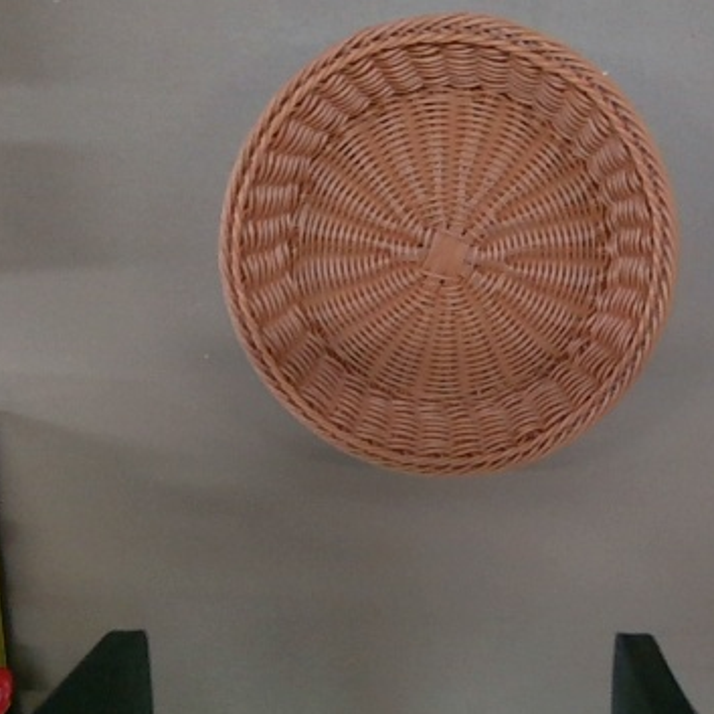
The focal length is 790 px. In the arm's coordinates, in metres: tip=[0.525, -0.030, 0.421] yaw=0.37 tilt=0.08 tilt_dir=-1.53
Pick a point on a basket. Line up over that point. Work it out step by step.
Basket: pixel (448, 225)
Going straight down, the gripper lands at: (440, 330)
Error right in the picture ≈ 0.006 m
Error up in the picture ≈ 0.074 m
Picture right, in the arm's axes = (cos(yaw), sin(yaw)) = (cos(0.37), sin(0.37)) = (0.932, 0.362)
Picture up, in the arm's axes = (-sin(yaw), cos(yaw)) = (-0.362, 0.932)
Move = error right × picture right + error up × picture up = 0.006 × (0.932, 0.362) + 0.074 × (-0.362, 0.932) = (-0.021, 0.071) m
Goal = tip + move = (0.525, -0.030) + (-0.021, 0.071) = (0.504, 0.041) m
Length of the move = √((-0.021)² + 0.071²) = 0.074 m
Lined up to begin with (within 0.02 m)? 0.074 ≥ 0.02, so no
